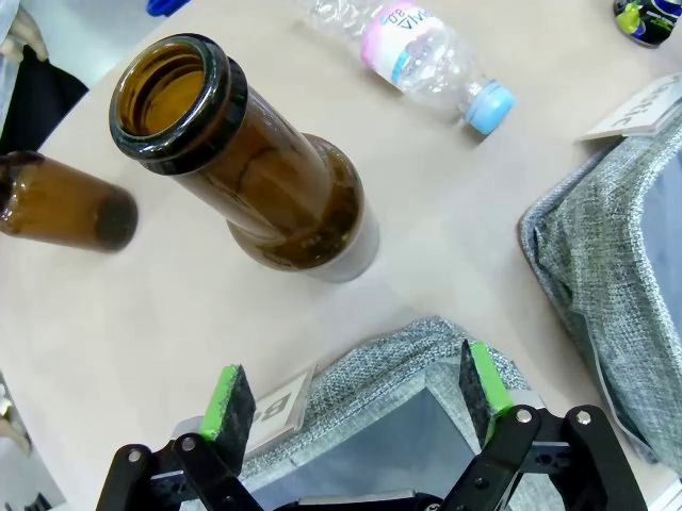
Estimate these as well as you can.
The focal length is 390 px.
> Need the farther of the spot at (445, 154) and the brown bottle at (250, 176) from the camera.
Probably the spot at (445, 154).
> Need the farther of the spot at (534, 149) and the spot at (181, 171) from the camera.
Probably the spot at (534, 149).
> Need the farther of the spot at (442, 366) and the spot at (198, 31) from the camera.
Probably the spot at (198, 31).
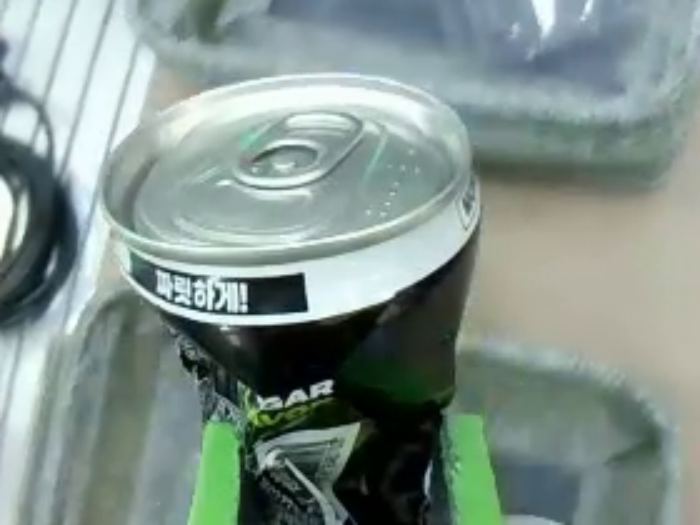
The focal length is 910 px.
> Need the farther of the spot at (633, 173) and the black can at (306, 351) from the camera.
Probably the spot at (633, 173).
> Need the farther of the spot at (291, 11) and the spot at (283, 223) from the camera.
Probably the spot at (291, 11).
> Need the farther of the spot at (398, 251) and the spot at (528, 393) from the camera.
Probably the spot at (528, 393).
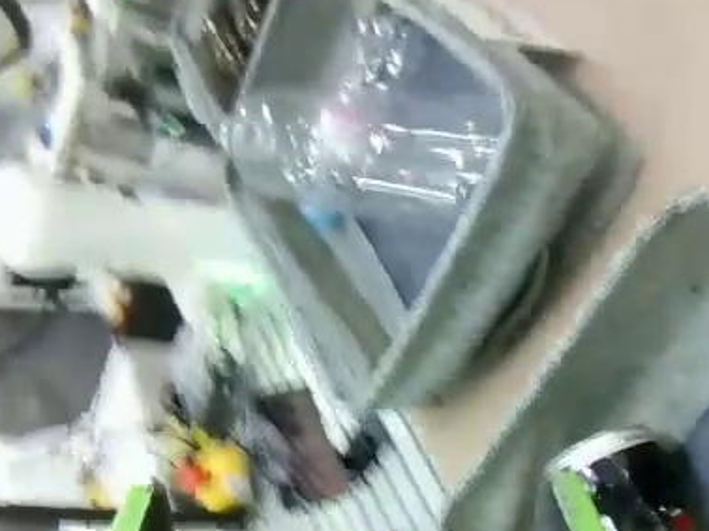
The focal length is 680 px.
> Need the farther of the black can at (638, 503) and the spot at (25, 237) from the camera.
Probably the spot at (25, 237).
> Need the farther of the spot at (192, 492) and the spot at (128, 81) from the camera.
Probably the spot at (128, 81).
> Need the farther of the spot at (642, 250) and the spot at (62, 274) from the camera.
Probably the spot at (62, 274).
